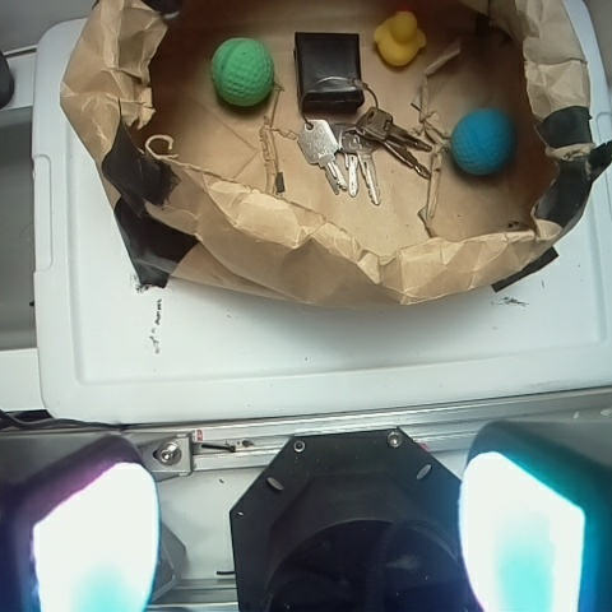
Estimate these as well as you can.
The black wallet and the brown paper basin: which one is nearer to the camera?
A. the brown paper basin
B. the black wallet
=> A
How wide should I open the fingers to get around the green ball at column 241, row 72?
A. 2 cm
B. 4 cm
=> B
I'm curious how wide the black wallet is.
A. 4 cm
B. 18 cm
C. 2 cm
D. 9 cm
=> A
